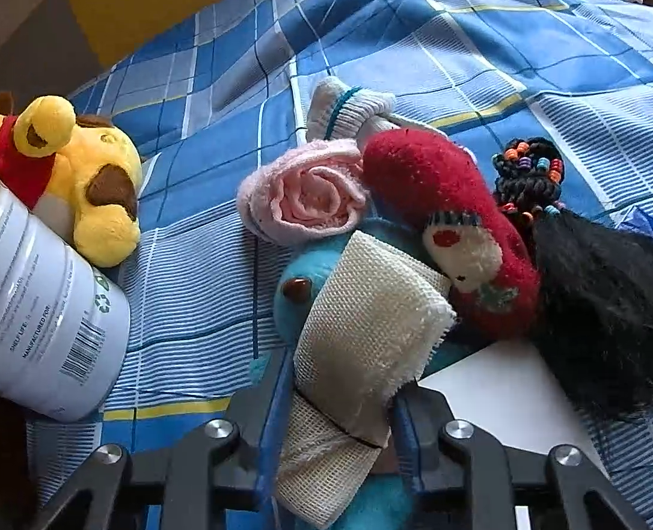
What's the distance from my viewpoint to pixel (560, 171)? Approx. 16.0cm
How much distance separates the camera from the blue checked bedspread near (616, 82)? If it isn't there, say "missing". Approx. 20.5cm
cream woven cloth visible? Yes
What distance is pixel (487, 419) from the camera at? Approx. 10.8cm
